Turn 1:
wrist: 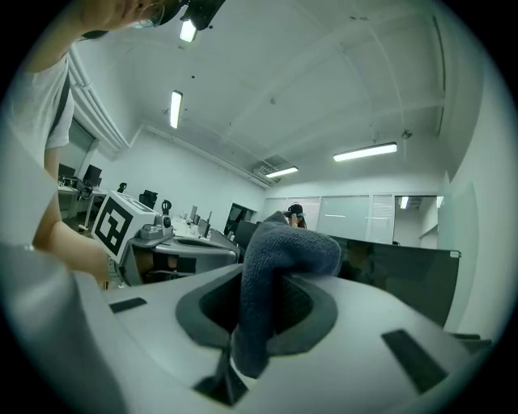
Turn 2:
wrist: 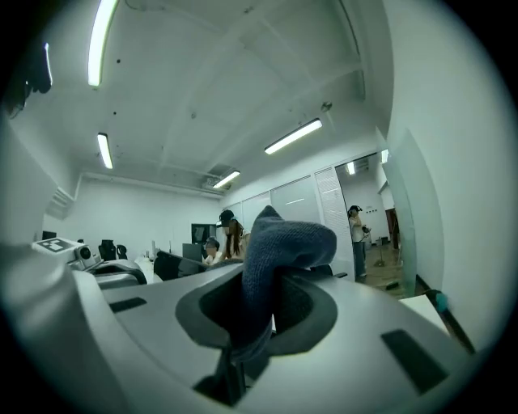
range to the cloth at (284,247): 0.08 m
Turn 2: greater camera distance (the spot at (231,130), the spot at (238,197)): the spot at (238,197)
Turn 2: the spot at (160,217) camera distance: 3.25 m
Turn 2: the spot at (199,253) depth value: 0.82 m
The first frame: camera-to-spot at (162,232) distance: 0.14 m
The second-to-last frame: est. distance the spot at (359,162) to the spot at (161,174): 5.30 m
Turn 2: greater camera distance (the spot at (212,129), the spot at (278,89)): the spot at (212,129)
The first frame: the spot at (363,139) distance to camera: 2.14 m
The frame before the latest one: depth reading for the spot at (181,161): 3.35 m
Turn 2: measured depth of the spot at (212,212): 4.68 m
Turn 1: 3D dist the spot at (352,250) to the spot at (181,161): 4.27 m
